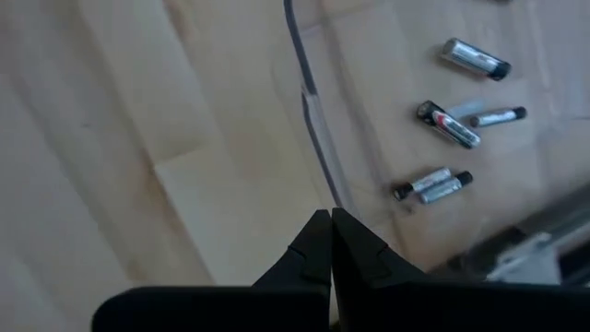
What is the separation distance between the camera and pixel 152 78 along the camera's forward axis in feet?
0.566

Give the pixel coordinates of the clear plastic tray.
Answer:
[312, 127]

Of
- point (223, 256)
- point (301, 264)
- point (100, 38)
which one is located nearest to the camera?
point (301, 264)

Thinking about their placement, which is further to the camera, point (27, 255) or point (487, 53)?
point (487, 53)

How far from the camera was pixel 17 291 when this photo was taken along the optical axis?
0.569ft

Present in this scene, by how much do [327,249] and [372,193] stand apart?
0.148 meters

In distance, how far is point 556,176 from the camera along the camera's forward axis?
246mm

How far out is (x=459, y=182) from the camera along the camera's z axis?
8.80 inches

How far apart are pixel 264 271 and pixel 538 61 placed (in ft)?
0.846

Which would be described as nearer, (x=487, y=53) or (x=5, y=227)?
(x=5, y=227)

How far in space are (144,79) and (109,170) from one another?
2.23 inches

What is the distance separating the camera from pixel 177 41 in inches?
6.79

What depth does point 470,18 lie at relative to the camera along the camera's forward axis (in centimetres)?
21.0

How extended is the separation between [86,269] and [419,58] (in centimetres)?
25.4

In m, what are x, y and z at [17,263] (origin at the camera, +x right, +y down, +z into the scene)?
(-0.162, 0.055, 0.171)

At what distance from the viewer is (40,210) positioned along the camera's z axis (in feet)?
0.557

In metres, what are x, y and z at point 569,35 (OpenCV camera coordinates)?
(0.209, -0.102, 0.229)

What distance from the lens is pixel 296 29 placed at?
0.186 meters
